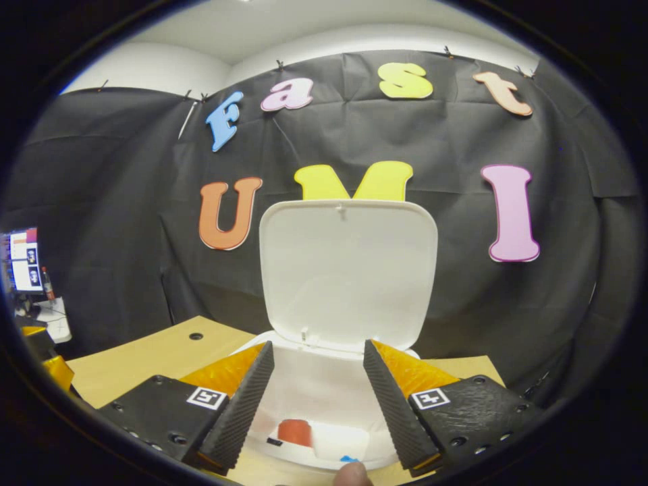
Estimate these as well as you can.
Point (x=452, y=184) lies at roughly 480 mm from the camera.
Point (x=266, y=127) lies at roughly 698 mm from the camera.
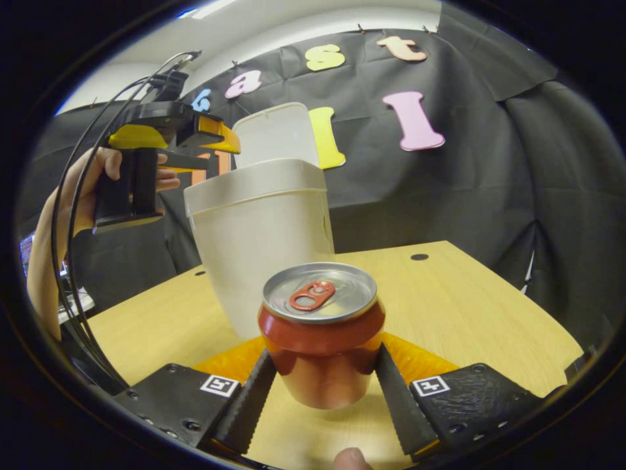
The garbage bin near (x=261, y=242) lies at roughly 256 mm from the camera.
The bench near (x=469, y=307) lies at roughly 249 mm from the camera.
